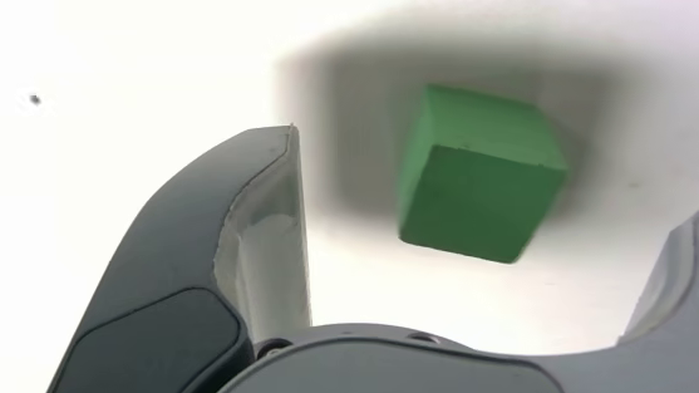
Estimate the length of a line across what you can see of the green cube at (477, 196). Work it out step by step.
Physical size ≈ 5.4 cm
Edge pixels: (465, 254), (500, 98)
Apparent size = √((500 − 465)² + (254 − 98)²) = 160 px
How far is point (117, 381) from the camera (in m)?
0.063
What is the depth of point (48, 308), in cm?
29.6
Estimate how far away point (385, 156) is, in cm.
19.2
